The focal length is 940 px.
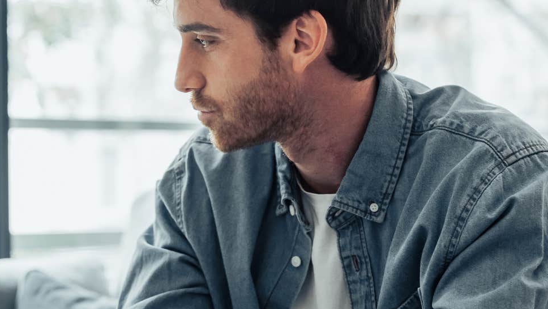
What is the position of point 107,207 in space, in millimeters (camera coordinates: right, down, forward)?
(-512, 161, 2841)

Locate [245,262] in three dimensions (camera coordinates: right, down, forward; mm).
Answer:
(-41, 156, 1346)

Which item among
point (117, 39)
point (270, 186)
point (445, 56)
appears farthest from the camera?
point (445, 56)

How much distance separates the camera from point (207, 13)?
1.34 meters

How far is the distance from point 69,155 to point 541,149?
1.74 metres

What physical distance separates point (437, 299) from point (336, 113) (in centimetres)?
35

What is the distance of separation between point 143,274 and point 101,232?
151cm

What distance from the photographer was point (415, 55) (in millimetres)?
3553

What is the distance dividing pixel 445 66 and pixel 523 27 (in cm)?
38

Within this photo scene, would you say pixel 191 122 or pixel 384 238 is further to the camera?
pixel 191 122

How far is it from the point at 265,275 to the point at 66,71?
1499mm

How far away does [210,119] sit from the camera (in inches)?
52.7

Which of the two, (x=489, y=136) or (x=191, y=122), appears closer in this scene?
(x=489, y=136)

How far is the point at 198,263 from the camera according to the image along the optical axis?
4.56ft

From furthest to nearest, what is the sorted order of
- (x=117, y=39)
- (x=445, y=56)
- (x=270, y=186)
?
(x=445, y=56), (x=117, y=39), (x=270, y=186)

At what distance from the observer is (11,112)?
8.22 ft

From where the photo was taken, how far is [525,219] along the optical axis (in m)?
1.14

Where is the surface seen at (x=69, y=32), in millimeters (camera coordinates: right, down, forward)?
(-587, -350, 2661)

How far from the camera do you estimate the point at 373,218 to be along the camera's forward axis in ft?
4.25

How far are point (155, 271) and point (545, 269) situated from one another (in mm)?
543

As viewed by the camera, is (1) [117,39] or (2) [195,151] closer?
(2) [195,151]

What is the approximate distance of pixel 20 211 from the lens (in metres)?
2.58

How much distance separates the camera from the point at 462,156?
1.24 m
